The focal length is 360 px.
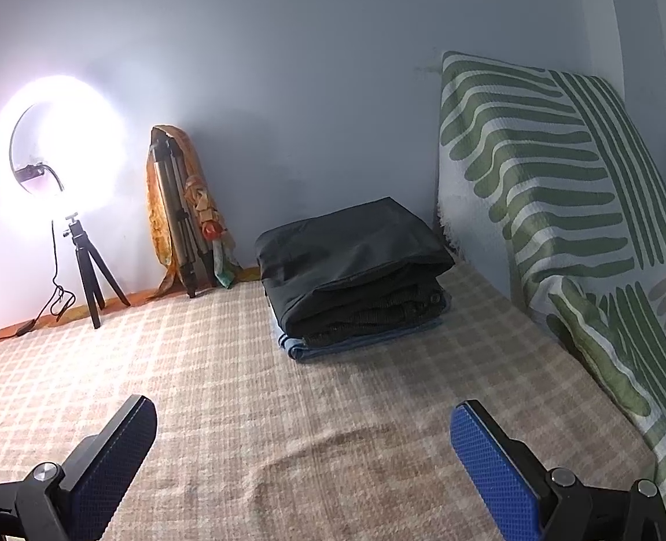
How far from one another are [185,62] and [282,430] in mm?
605

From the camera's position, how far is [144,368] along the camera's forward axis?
45.3cm

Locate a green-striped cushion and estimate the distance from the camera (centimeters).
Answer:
(574,194), 53.9 centimeters

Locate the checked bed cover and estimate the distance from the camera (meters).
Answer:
(297,413), 0.372 meters

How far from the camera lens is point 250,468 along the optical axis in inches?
12.12

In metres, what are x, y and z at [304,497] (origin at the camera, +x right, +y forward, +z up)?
(-0.022, 0.277, -0.206)

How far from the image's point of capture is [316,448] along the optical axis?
1.072 feet

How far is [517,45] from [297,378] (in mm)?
815

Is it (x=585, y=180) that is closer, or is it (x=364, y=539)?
(x=364, y=539)

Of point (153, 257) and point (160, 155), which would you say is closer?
point (160, 155)

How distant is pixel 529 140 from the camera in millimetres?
538

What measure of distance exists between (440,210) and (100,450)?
0.719 m

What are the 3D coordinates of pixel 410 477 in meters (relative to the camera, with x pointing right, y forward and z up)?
(0.077, 0.287, -0.192)

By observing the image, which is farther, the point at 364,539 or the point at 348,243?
the point at 348,243

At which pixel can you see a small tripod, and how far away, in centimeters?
[87, 260], 55.9 centimeters

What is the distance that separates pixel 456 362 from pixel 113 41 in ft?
2.488

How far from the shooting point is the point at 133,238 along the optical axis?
63.3 cm

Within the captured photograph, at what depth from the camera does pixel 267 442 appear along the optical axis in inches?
13.26

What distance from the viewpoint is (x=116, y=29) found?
1.436ft

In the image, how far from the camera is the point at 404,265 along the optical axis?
1.425 feet
